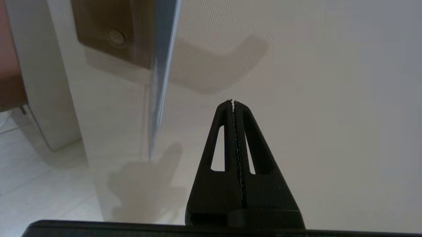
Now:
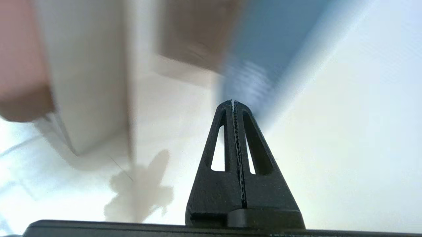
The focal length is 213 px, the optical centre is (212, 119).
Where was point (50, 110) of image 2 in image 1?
[20, 102]
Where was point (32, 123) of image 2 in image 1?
[9, 114]
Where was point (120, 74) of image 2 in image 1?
hidden
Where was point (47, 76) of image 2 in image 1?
[17, 66]
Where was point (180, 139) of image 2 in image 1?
[123, 141]
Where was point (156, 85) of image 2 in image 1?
[83, 80]
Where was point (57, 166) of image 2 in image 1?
[30, 160]
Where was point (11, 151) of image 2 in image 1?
out of view
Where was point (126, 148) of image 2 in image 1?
hidden
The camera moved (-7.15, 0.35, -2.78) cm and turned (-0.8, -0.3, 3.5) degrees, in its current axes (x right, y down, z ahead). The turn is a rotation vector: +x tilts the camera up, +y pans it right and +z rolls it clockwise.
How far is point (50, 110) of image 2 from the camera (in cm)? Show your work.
In image 1: (20, 102)
Lens distortion: small
Corrected for the turn = (20, 102) rotated by (0.8, 0.3, -3.5) degrees = (21, 111)
Parallax in x = 21 - 50 = -29 px
Pixels from centre = 21 - 212 = -191 px
Depth = (focal length * move right - pixels from centre * move ahead) / parallax = (213 * (-7.15) - (-191) * (-2.78)) / (-29) = (-1522.95 - 530.98) / (-29) = -2053.93 / (-29) = 70.8 cm
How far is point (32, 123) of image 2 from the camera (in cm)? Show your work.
In image 1: (9, 114)
Lens distortion: small
Corrected for the turn = (9, 114) rotated by (0.8, 0.3, -3.5) degrees = (11, 123)
Parallax in x = 11 - 32 = -21 px
Pixels from centre = 11 - 212 = -201 px
Depth = (focal length * move right - pixels from centre * move ahead) / parallax = (213 * (-7.15) - (-201) * (-2.78)) / (-21) = (-1522.95 - 558.78) / (-21) = -2081.73 / (-21) = 99.1 cm
